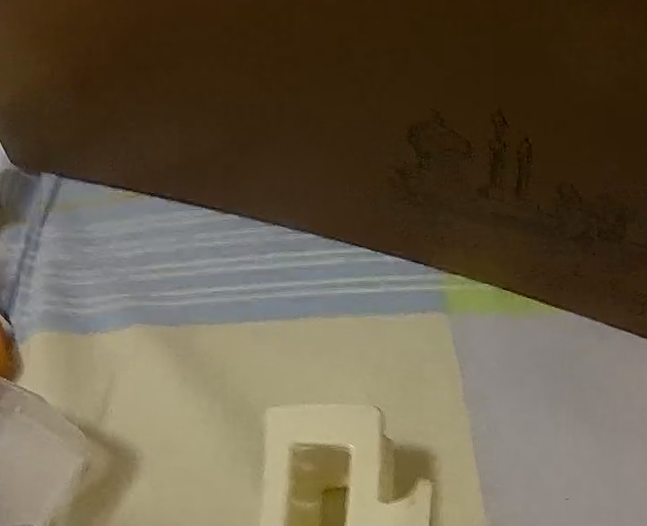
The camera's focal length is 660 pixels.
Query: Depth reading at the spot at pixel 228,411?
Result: 8.0 inches
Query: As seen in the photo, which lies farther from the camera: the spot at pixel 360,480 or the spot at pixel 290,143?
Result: The spot at pixel 290,143
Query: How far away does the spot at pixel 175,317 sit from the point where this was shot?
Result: 9.2 inches
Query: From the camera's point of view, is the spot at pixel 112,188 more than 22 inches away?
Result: No
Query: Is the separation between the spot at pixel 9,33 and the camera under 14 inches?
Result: Yes
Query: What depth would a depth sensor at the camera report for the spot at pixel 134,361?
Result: 8.8 inches
